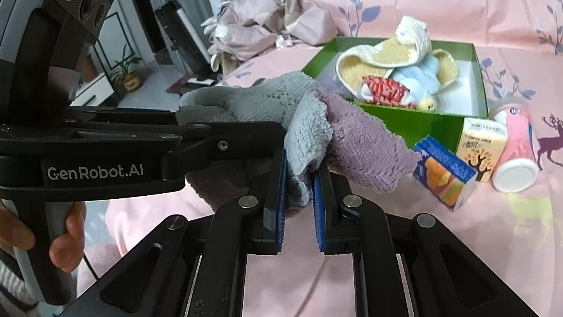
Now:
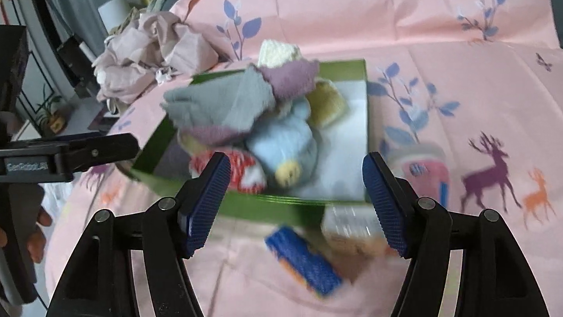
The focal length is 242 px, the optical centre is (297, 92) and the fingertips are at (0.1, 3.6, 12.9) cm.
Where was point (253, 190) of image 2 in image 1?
[408, 107]
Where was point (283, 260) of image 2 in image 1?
[430, 159]
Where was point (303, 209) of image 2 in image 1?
[439, 130]
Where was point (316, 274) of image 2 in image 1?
[456, 167]
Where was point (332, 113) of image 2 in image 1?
[449, 79]
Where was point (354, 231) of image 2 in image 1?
[484, 132]
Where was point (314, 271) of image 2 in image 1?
[455, 165]
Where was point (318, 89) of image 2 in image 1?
[440, 58]
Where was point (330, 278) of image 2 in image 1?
[466, 170]
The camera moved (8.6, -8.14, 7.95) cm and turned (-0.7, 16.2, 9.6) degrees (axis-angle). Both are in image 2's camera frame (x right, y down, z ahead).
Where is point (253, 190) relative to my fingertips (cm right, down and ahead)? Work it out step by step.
Same point in image 1: (408, 107)
Lens distortion: too large to triangulate
Depth by eye ≈ 18.8 cm
Right of the camera ≈ -3.7 cm
Down from the camera ≈ 8.1 cm
Offset = (right, down, depth) - fingertips = (-3.7, 8.1, 18.8) - (0.1, 3.6, 12.9) = (-3.8, 4.5, 5.9) cm
Would the fingertips close on that exact spot? no
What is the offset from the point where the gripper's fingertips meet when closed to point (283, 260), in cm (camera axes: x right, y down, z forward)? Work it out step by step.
Same point in image 1: (430, 159)
Lens distortion: too large to triangulate
Depth by eye ≈ 14.9 cm
Right of the camera ≈ -1.1 cm
Down from the camera ≈ 12.5 cm
Offset = (right, down, depth) - fingertips = (-1.1, 12.5, 14.9) - (0.1, 3.6, 12.9) = (-1.2, 8.9, 2.0) cm
Would the fingertips close on that exact spot? no
